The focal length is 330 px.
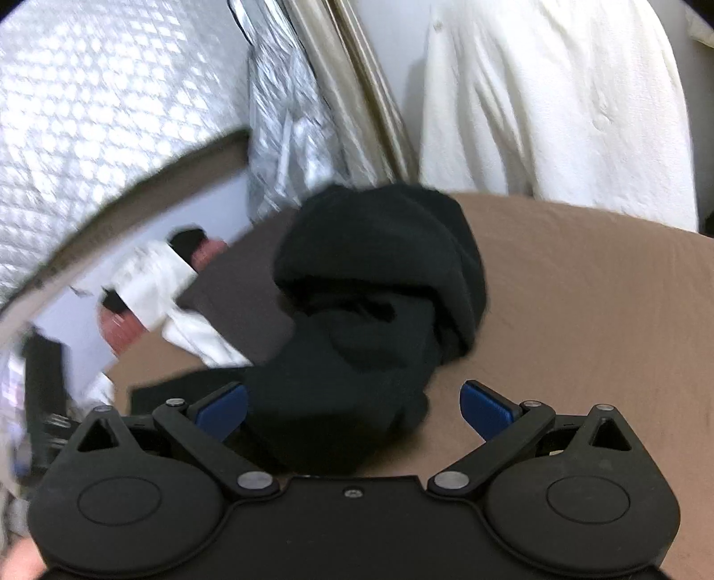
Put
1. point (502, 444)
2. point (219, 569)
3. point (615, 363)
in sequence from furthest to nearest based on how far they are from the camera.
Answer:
point (615, 363), point (502, 444), point (219, 569)

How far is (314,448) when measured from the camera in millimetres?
276

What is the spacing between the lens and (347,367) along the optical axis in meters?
0.298

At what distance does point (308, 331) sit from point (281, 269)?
0.075 meters

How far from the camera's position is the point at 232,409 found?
11.4 centimetres

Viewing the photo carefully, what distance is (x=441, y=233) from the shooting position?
0.264 metres

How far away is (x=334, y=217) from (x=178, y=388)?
1.108ft

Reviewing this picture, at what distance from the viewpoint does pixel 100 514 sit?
0.037 meters

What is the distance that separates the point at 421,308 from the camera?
26.9 cm

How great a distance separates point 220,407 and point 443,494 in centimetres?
8.0

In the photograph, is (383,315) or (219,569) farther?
(383,315)

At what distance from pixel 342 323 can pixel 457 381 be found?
0.131 m

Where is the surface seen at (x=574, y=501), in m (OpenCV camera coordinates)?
(0.042, 0.035, 0.043)

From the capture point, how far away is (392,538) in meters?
0.043

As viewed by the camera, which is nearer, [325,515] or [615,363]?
[325,515]

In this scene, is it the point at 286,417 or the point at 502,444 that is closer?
the point at 502,444

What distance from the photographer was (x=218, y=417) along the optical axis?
0.341 ft

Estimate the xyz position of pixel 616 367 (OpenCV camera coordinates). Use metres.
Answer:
(0.274, 0.060, 0.253)

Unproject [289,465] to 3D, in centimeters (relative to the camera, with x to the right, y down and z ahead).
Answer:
(-5.4, 14.8, 28.8)

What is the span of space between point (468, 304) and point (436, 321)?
0.106 ft

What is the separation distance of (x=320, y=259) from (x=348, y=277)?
0.104 ft

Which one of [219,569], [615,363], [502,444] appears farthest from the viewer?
[615,363]

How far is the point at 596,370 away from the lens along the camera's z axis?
0.263m
